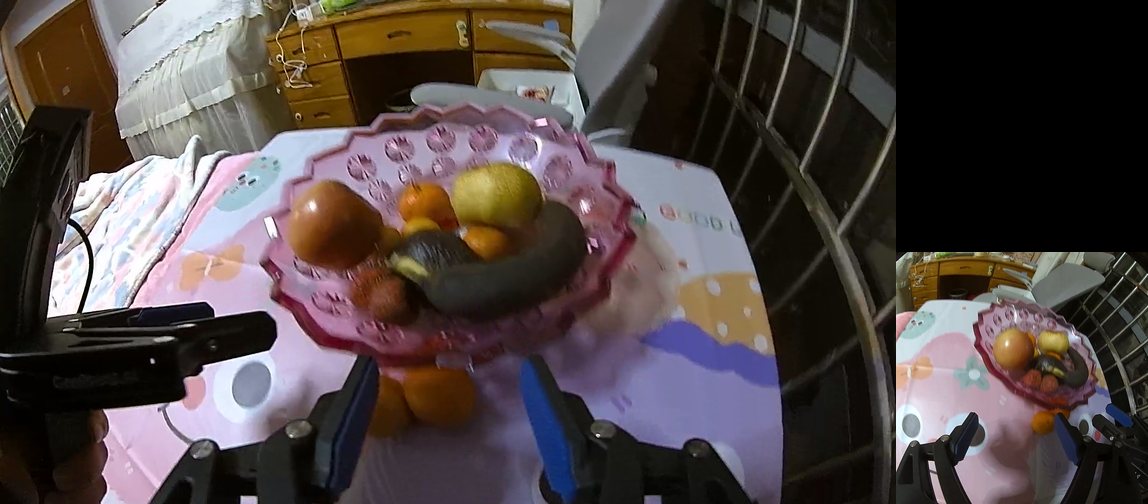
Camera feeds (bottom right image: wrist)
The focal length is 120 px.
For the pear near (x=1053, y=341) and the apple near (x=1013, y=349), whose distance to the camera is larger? The pear.
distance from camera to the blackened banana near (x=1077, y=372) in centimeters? 20.0 cm.
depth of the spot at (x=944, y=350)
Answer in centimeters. 20.0 cm.
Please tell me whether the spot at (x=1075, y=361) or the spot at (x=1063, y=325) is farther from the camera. The spot at (x=1063, y=325).
